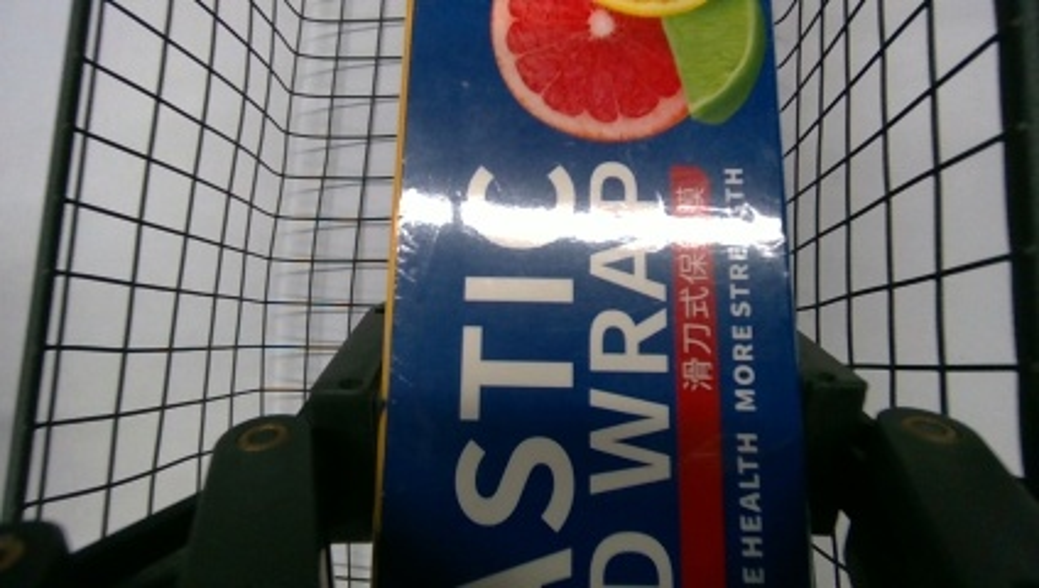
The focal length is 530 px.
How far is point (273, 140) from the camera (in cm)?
17.2
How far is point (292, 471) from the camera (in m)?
0.061
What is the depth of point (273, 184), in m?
0.171
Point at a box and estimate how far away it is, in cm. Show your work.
Position in the image: (589, 246)
Edge pixels: (390, 294), (790, 294)
Size in pixels = 790 - 390 = 400 px
True size ≈ 5.2 cm
Distance = focal length * true size / size in pixels = 530 * 5.2 / 400 = 6.9 cm
